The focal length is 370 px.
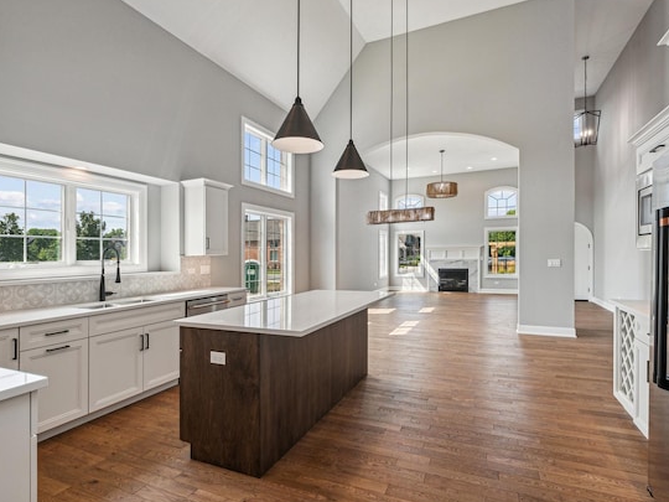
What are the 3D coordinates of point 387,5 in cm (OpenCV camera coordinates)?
(87, -404, 599)

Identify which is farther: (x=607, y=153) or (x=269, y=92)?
(x=607, y=153)

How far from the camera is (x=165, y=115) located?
172 inches

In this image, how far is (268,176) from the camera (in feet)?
21.3

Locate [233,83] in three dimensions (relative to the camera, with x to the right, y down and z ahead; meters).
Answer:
(-1.52, -2.52, 5.52)

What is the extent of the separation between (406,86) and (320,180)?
95.0 inches

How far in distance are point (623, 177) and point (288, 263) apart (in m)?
6.75

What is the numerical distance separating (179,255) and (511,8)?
6467 mm

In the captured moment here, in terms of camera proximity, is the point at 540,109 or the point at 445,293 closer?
the point at 540,109

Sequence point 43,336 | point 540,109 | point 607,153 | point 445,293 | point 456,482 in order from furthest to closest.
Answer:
point 445,293 > point 607,153 > point 540,109 > point 43,336 > point 456,482

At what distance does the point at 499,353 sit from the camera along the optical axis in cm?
478

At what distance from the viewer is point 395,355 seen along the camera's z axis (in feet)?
15.5

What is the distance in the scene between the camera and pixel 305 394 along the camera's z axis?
8.92 feet

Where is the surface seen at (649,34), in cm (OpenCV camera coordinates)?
(516, -355, 590)

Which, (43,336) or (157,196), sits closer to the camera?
(43,336)

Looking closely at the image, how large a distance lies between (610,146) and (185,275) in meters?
9.03

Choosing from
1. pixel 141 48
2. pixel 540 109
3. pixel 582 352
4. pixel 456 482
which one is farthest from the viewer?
pixel 540 109

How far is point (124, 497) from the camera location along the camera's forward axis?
6.65 ft

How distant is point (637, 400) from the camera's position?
279cm

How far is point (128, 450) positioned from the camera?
2.51 metres

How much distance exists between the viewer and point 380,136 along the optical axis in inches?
274

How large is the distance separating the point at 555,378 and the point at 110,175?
518cm

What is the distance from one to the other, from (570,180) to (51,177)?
6.69 metres
